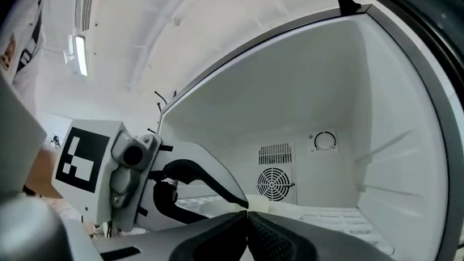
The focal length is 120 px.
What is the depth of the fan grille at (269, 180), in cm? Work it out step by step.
True size ≈ 8.6 cm
Edges: (260, 174), (287, 192)
Size in pixels = √((287 - 260)² + (192 - 174)²) = 32 px
Distance from the camera = focal length × true size / size in pixels = 120 × 8.6 / 32 = 32.2 cm
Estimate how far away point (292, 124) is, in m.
0.27
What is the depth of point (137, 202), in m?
0.09
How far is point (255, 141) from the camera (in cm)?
36.3
